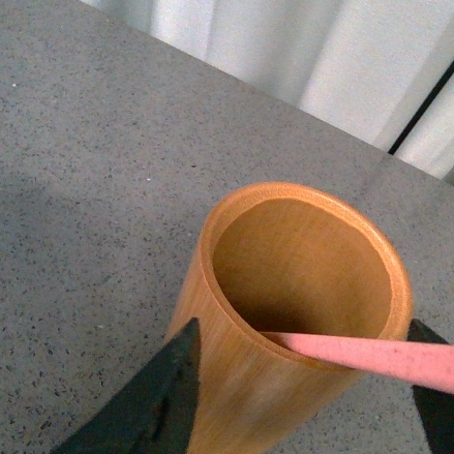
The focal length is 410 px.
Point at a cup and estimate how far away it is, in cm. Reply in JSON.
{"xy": [286, 260], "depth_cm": 18.9}
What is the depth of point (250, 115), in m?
0.435
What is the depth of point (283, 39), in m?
0.452
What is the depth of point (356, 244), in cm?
17.1
